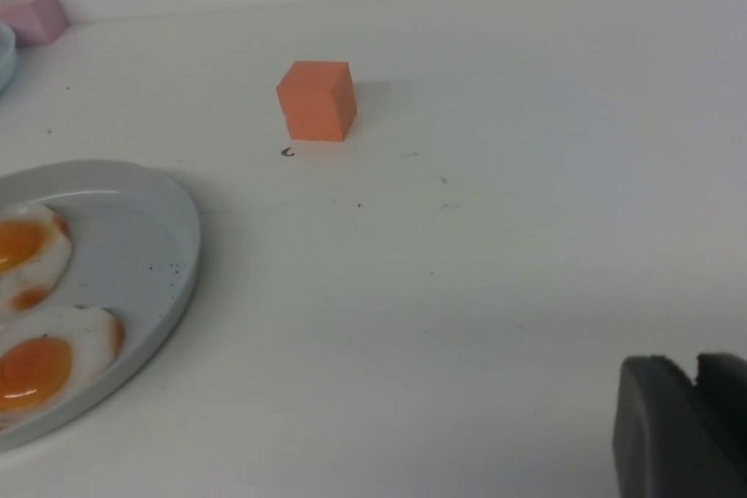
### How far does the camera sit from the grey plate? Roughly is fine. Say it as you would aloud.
Thirty-seven centimetres.

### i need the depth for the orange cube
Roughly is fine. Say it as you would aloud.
Thirty-nine centimetres.

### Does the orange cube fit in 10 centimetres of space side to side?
Yes.

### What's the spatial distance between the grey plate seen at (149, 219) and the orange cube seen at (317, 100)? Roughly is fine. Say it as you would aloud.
Twelve centimetres.

